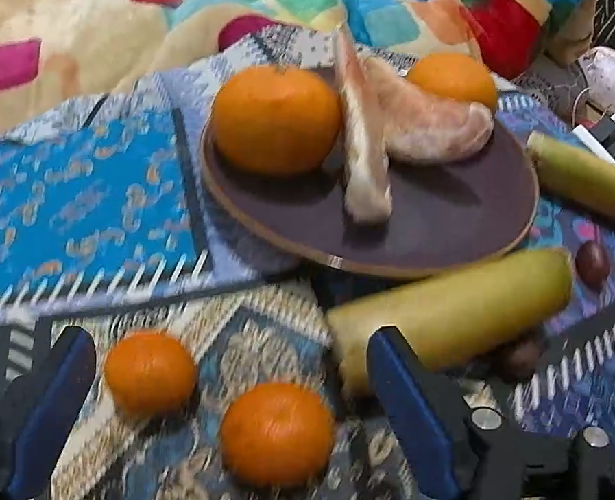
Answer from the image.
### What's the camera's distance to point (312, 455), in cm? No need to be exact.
About 12 centimeters

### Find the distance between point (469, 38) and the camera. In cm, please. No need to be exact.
About 55 centimeters

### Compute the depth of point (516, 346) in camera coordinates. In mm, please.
About 158 millimeters

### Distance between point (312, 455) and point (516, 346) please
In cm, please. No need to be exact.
About 10 centimeters

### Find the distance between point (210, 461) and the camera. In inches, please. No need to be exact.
About 5 inches

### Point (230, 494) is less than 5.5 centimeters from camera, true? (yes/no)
No

